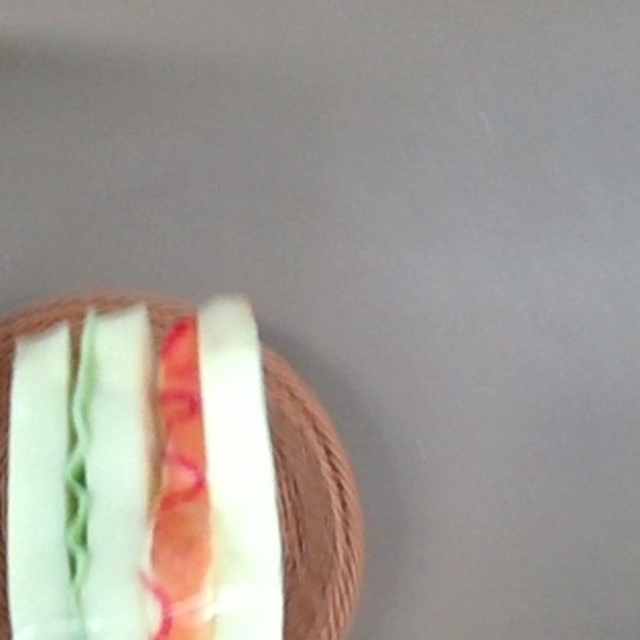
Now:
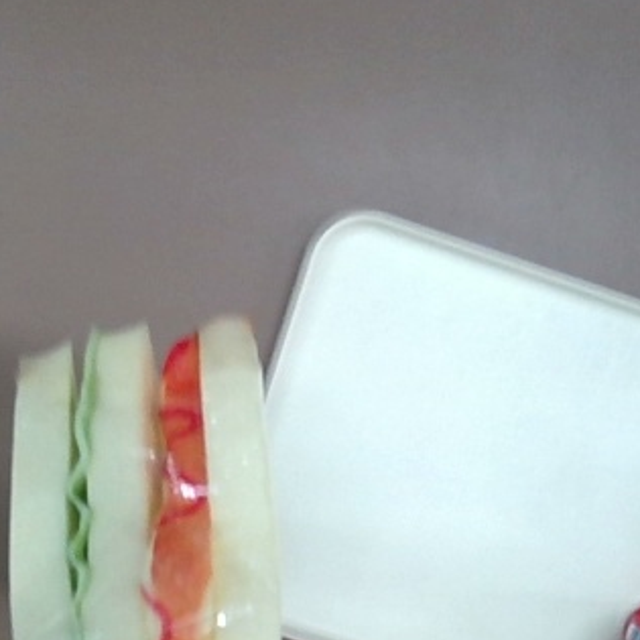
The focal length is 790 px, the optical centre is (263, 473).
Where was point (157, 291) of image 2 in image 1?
[610, 453]
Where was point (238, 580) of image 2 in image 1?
moved
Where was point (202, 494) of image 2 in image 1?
moved
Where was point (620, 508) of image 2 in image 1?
out of view
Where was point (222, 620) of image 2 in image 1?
moved
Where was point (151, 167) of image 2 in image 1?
[608, 339]
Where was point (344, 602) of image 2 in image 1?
out of view
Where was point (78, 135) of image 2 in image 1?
[536, 315]
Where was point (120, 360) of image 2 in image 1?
moved
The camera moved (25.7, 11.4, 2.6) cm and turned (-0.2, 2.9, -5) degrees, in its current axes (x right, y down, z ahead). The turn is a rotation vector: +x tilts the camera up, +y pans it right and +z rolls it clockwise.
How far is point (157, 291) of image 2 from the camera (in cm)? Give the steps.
Match in image 1: (610, 453)
Lens distortion: small
Without the rotation = (610, 453) rotated by (0.2, -2.9, 5) degrees = (564, 479)
Disparity in x = 564 - 157 = 407 px
Pixels from centre = 564 - 263 = 301 px
Depth = (focal length * move right - pixels from centre * move ahead) / disparity = (790 * 25.7 - 301 * 2.6) / 407 = (20303 - 782.6) / 407 = 19520.4 / 407 = 48.0 cm
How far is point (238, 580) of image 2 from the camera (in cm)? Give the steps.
Match in image 1: it moved, so can't triangulate
Depth by eye: about 12.9 cm
